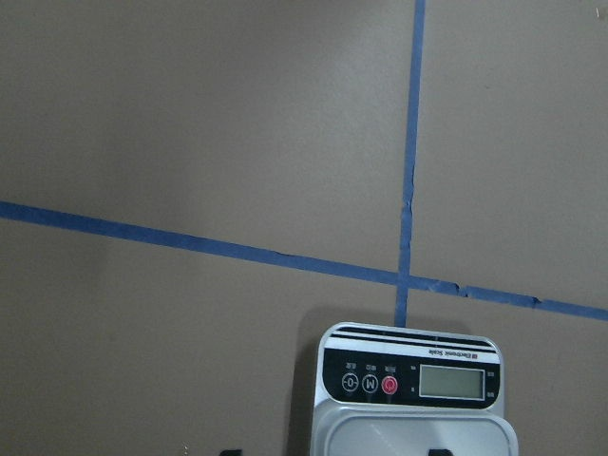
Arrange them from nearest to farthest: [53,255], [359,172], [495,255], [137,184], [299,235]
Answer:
[53,255], [137,184], [299,235], [359,172], [495,255]

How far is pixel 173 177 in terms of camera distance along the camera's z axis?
0.304 m

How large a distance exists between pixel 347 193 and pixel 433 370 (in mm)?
145

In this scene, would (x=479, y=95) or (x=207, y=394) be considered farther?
(x=479, y=95)

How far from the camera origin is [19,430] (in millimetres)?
255

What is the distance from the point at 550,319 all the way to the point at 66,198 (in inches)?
15.31

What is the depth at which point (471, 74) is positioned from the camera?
396mm

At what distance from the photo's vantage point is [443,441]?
0.967 feet

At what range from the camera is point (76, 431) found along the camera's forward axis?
10.35 inches

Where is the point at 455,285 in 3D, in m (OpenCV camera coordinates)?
(0.122, 0.044, 0.357)

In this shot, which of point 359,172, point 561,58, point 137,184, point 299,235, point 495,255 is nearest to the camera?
point 137,184

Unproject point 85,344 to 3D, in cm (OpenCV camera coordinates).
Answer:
(-13.5, 7.0, 27.2)

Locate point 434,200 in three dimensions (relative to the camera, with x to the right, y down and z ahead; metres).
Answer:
(0.107, -0.024, 0.364)

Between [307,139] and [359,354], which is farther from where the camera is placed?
[307,139]

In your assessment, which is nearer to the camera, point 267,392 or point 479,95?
point 267,392

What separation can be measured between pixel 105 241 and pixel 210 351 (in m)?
0.098

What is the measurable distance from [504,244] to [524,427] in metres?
0.149

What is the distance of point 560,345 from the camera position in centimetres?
37.9

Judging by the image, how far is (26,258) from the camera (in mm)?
270

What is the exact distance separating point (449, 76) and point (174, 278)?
28.8 centimetres

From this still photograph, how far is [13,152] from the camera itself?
277 mm

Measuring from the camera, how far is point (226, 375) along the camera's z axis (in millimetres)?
294

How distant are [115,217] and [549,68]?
1.357 ft
